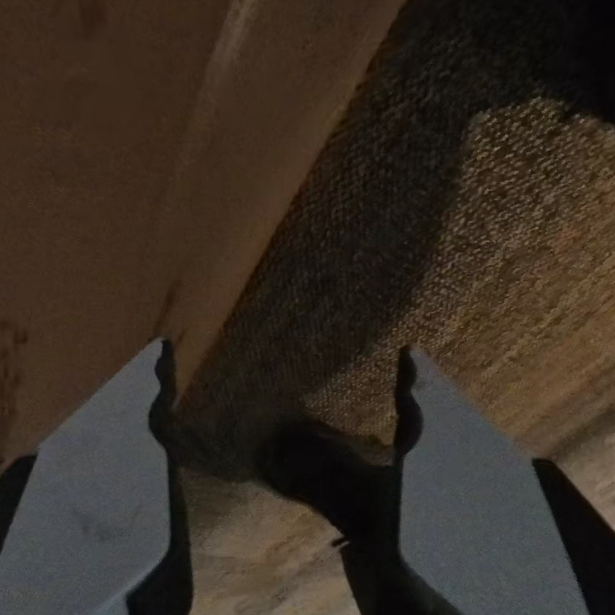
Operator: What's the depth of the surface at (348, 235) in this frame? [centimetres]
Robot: 47.5 centimetres
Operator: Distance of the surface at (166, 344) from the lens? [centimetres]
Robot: 12.7 centimetres
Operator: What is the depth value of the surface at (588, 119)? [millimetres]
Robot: 457 millimetres
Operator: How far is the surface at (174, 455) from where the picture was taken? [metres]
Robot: 0.615 metres
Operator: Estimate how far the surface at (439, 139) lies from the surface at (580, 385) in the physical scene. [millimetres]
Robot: 465 millimetres
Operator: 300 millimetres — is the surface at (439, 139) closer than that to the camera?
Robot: no
